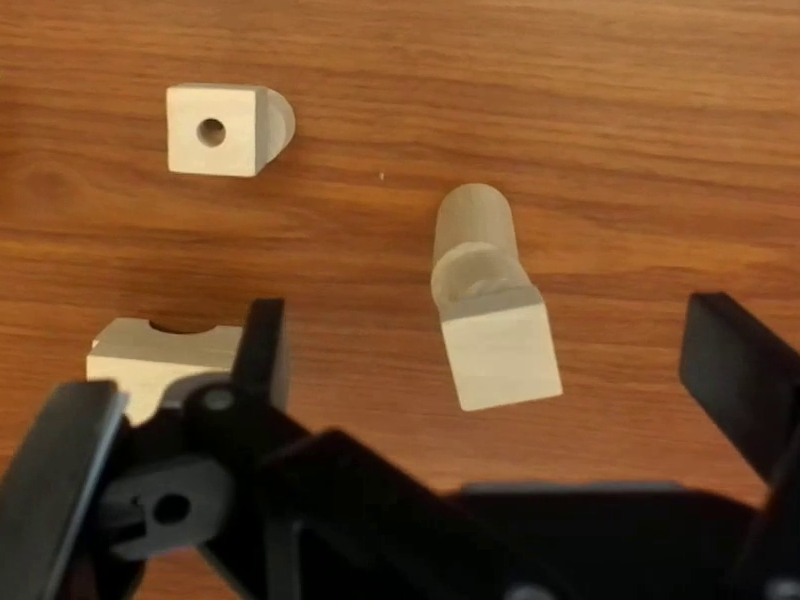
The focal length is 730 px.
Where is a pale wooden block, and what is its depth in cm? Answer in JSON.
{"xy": [229, 136], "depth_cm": 25.1}
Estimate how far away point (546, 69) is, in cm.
29.6
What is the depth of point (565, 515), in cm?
9.2
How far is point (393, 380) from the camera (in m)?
0.334
